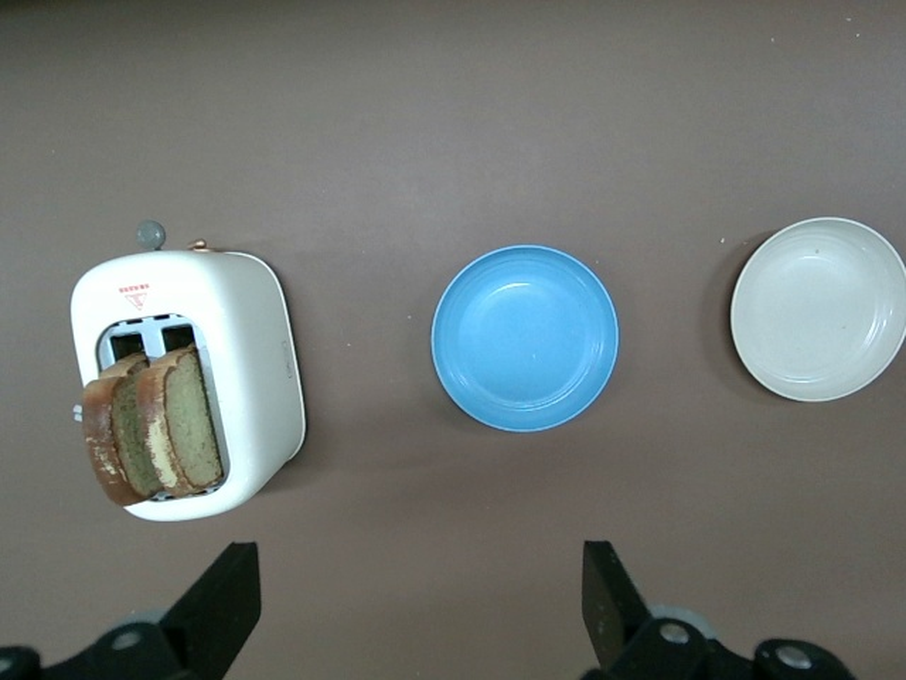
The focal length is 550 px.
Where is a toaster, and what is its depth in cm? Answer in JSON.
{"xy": [152, 303], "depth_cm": 43.2}
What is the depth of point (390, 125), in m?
0.57
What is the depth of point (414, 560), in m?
0.63
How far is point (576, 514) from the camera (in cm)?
63.0
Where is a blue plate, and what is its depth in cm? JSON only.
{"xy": [527, 332], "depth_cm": 59.8}
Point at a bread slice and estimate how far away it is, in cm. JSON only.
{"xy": [111, 425], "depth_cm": 38.4}
